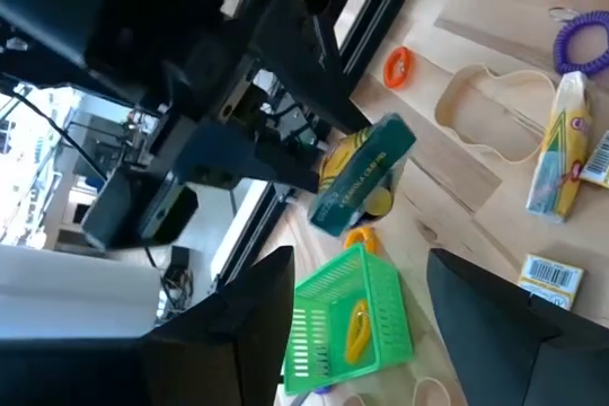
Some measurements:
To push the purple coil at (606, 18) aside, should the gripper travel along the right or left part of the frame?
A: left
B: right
B
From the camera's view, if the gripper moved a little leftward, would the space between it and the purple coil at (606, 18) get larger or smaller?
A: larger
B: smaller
A
